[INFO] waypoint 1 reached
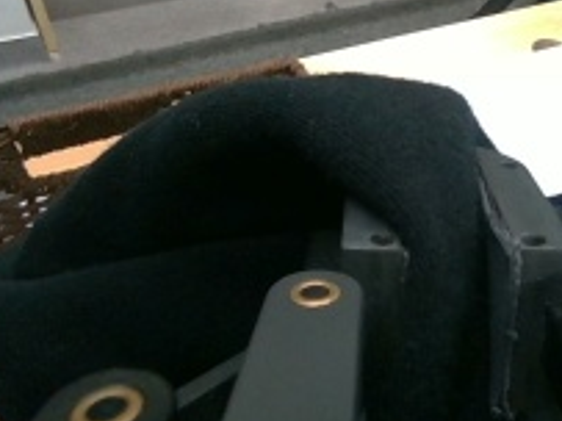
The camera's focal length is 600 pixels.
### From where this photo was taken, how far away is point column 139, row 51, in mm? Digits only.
1534

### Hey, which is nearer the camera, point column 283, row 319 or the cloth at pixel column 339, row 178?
point column 283, row 319

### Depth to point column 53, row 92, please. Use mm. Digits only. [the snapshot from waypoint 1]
1426

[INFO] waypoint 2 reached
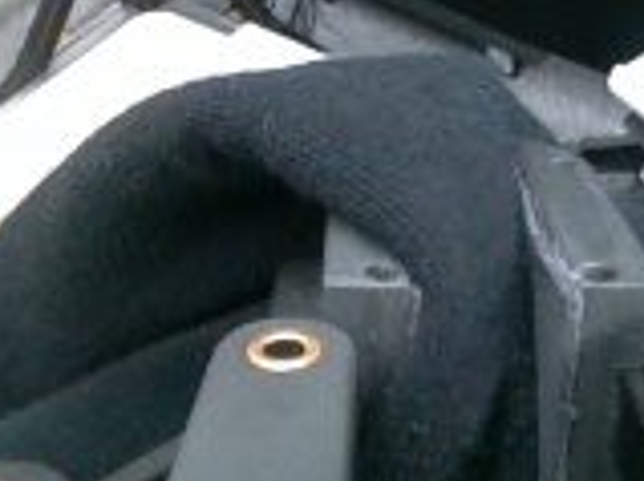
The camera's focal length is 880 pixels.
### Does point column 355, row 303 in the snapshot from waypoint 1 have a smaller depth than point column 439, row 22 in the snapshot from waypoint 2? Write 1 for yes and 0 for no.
1

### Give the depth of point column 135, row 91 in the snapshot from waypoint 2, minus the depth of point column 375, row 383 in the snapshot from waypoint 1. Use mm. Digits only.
594

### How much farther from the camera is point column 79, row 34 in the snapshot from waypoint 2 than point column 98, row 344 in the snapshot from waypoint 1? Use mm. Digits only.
1538

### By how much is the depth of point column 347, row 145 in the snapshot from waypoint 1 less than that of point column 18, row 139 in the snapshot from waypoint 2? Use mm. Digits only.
549

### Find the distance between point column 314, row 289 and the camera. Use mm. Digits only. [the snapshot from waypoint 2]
88

